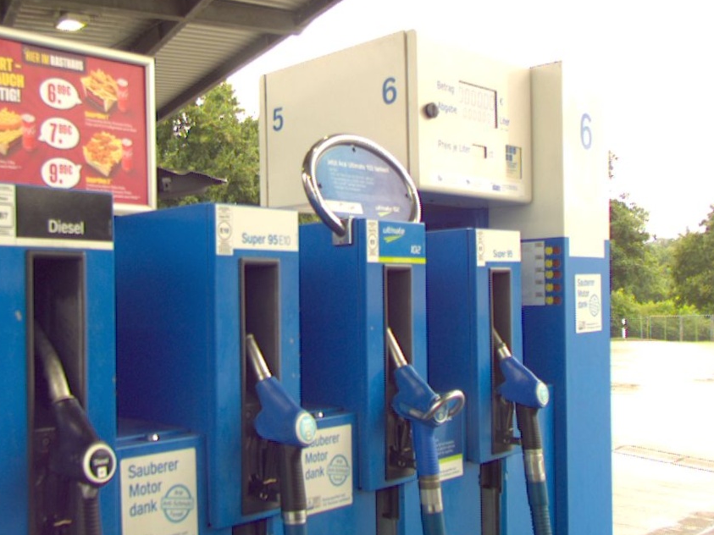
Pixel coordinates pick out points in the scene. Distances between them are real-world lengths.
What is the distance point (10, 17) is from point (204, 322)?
2.76 feet

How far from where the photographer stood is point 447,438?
32.2 feet

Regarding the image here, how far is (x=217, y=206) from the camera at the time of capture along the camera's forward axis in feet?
5.09

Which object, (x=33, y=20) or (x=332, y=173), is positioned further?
(x=332, y=173)

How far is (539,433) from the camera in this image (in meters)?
10.6

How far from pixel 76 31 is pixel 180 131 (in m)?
0.26

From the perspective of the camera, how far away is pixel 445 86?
183cm

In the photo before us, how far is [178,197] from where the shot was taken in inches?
64.0

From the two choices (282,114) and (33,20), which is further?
(282,114)

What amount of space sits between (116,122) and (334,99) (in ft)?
2.34

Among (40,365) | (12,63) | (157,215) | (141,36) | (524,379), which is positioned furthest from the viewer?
(524,379)

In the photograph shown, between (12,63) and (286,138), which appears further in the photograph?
(286,138)

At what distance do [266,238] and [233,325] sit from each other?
45cm

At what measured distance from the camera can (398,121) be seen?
2064 mm

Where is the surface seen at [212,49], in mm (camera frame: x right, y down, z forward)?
(-264, -381, 1517)

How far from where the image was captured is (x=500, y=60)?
75.7 inches

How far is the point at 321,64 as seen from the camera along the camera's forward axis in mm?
2218

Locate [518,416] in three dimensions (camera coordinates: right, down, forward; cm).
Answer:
(210, 191, 1162)

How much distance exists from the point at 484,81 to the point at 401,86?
0.21 metres

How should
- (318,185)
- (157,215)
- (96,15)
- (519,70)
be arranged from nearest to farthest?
(96,15) → (157,215) → (318,185) → (519,70)

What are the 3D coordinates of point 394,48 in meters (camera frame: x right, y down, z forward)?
(0.08, -0.47, 1.96)

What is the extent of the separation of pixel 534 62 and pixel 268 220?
2.68ft

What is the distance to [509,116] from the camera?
207 centimetres
